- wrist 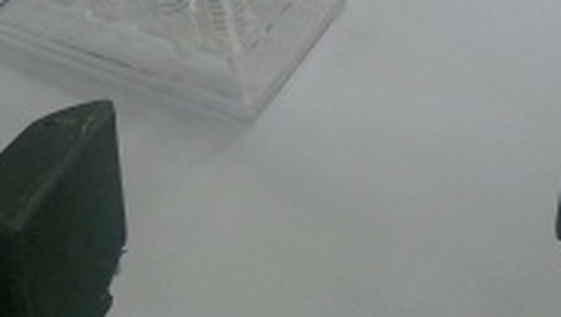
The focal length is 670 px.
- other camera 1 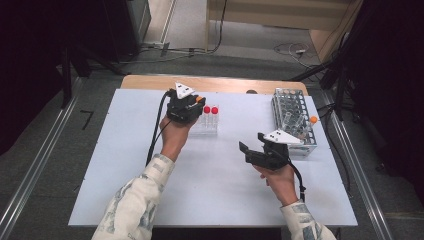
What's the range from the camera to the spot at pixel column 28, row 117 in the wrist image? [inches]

10.6 inches

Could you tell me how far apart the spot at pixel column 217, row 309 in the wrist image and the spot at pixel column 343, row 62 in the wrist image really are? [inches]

4.7 inches

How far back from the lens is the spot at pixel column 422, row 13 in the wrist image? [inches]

11.3 inches

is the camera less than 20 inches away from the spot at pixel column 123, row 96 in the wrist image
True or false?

True

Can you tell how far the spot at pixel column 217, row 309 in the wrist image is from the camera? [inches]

8.1 inches

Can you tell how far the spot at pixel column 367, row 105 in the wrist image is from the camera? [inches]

10.1 inches

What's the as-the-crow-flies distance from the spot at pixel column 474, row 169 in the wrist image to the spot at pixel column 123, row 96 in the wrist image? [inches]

5.5 inches

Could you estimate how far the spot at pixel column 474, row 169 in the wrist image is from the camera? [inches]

9.1 inches

